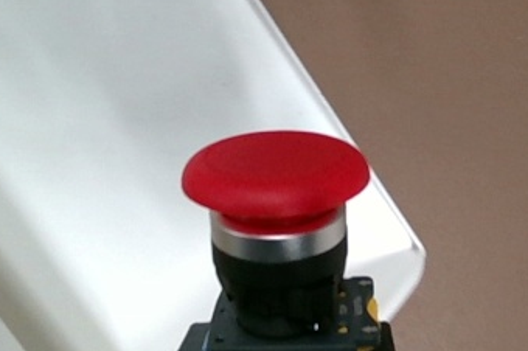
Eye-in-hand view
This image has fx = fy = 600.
- narrower than 2.7 in, the red button @ x=270, y=182? True or false?
- True.
